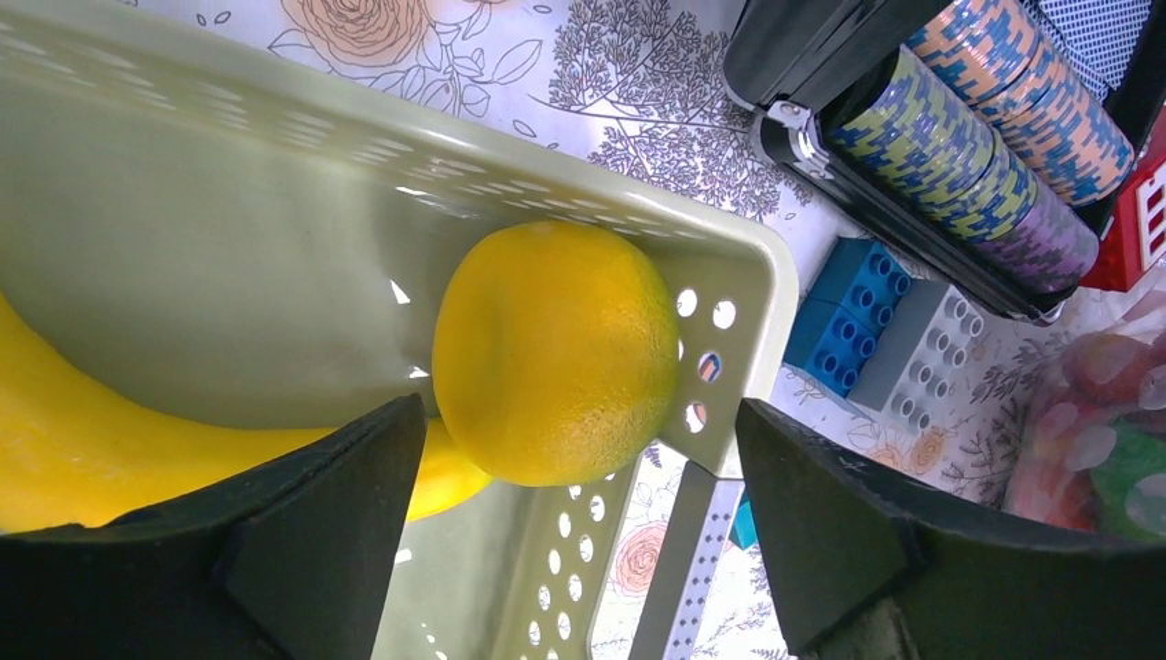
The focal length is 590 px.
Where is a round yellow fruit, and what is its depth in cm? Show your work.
Pixel: (556, 336)
Edge pixels: (550, 485), (559, 221)
Span in pixels = √((559 − 550)² + (485 − 221)²) = 264 px
True span ≈ 6.8 cm
Depth = focal length × true span ÷ span in pixels = 590 × 6.8 ÷ 264 = 15.2 cm
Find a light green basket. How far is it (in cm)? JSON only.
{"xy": [249, 206], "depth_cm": 16.1}
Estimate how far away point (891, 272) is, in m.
0.253
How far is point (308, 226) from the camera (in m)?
0.169
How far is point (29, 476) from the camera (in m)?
0.120
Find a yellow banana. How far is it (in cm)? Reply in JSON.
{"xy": [103, 457], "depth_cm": 13.0}
